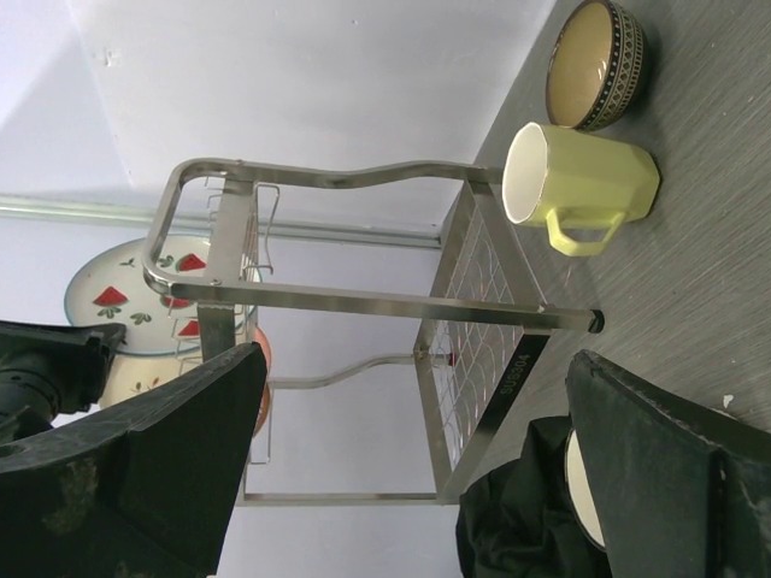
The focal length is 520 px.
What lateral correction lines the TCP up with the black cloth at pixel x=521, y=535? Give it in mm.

99 millimetres to the right.

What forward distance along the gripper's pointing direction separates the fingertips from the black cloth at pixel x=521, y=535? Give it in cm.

6.6 centimetres.

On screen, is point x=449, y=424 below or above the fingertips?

Below.

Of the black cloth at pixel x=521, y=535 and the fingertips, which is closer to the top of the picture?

The fingertips.

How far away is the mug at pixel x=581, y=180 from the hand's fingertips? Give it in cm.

29.6 centimetres.

